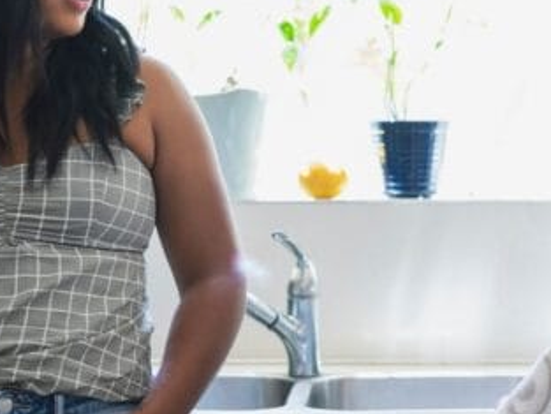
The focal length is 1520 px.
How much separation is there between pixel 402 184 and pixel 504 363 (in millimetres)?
355

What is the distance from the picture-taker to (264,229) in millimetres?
2623

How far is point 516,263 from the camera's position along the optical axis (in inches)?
102

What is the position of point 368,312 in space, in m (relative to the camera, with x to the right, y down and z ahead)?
(0.16, 0.18, 2.61)

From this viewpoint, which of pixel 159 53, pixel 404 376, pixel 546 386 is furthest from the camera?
pixel 159 53

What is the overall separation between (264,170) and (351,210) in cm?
29

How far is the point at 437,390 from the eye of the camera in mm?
2432

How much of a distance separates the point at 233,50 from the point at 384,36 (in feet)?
0.97

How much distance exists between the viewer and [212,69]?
9.41 ft

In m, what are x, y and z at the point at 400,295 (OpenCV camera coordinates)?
(0.21, 0.15, 2.61)

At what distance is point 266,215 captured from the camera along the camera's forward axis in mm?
2619

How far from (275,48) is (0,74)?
44.0 inches

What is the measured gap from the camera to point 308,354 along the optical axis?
2.44 metres

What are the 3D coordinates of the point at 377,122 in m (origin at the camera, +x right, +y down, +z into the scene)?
(0.18, -0.15, 2.64)

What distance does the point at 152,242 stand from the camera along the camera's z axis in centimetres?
265

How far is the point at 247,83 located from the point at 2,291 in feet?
3.90

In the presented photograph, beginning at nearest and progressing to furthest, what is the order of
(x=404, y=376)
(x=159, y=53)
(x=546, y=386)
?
1. (x=546, y=386)
2. (x=404, y=376)
3. (x=159, y=53)

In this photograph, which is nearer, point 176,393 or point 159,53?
point 176,393

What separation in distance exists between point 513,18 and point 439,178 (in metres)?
0.38

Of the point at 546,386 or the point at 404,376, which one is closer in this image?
the point at 546,386

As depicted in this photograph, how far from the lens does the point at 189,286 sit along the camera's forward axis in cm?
189

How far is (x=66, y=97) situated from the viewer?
1.80 meters
